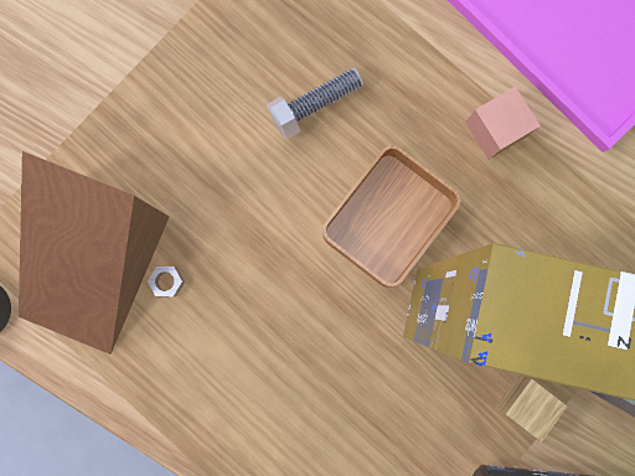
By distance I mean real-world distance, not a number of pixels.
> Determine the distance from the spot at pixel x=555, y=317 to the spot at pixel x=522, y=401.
Approximately 236 millimeters.
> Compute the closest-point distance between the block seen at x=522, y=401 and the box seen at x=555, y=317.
Approximately 9 millimeters.
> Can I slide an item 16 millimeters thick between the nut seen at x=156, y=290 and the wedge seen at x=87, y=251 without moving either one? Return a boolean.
False
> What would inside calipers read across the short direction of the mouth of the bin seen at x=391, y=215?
Approximately 75 millimeters.
